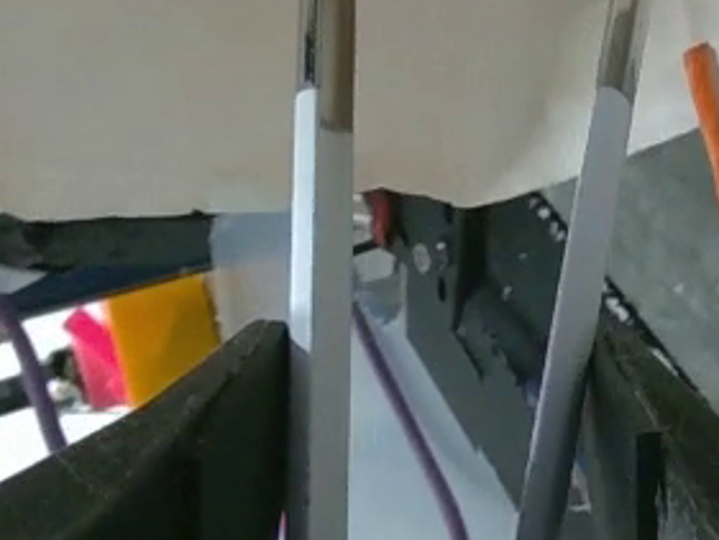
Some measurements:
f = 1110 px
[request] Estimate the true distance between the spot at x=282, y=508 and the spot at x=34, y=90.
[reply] 4.0 inches
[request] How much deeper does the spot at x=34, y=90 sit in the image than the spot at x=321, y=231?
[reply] 2.8 inches
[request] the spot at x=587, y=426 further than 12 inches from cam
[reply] No
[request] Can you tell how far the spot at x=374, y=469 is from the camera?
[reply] 19.9 inches
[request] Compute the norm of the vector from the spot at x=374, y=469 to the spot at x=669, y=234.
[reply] 10.8 inches
